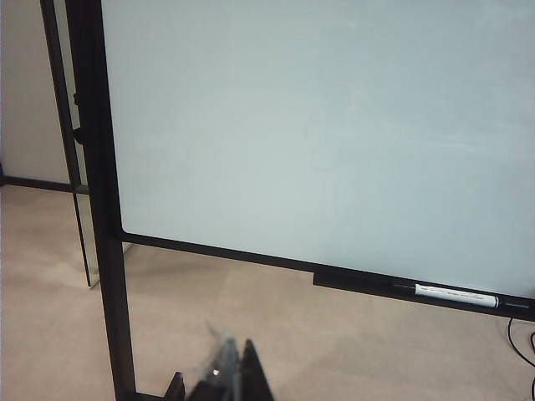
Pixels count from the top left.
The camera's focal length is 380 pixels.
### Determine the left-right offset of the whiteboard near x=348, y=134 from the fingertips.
Right: 10 cm.

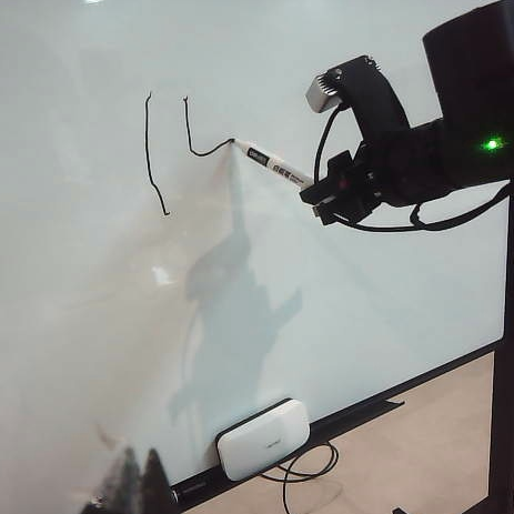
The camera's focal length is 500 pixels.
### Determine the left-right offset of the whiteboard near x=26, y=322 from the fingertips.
Left: 15 cm.

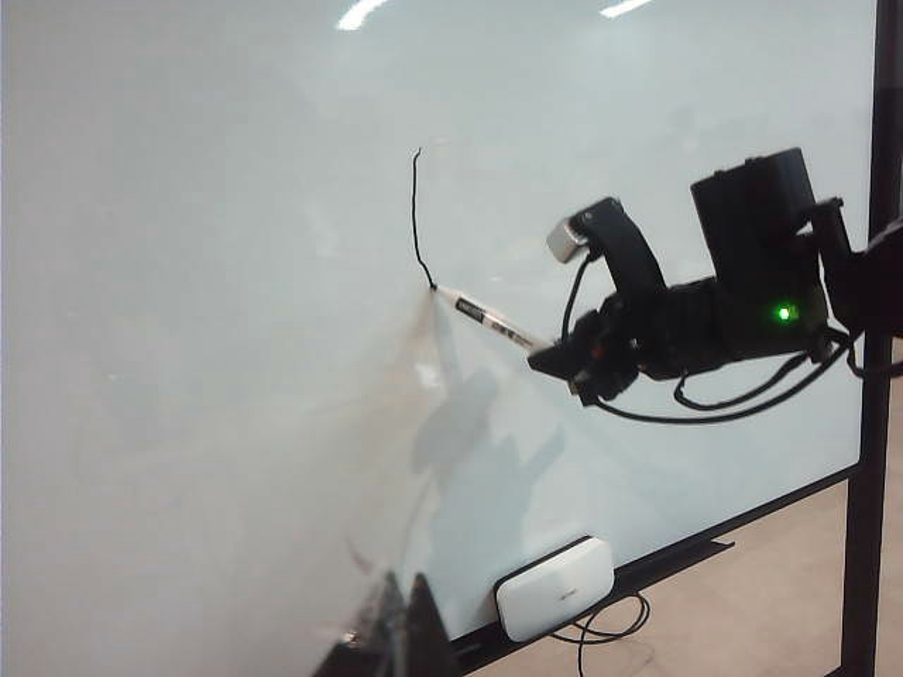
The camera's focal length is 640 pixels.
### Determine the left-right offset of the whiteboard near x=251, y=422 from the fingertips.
Left: 16 cm.

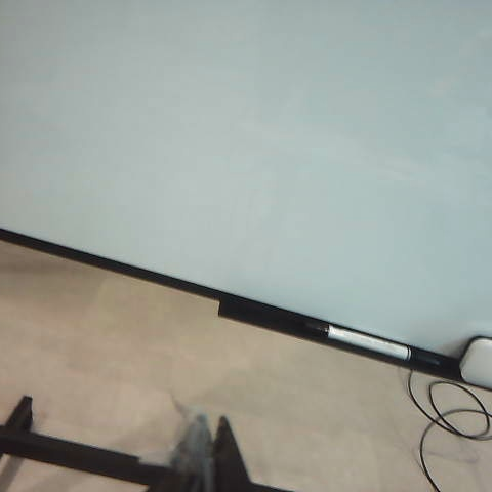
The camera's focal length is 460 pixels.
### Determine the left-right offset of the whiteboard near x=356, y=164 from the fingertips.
Right: 11 cm.

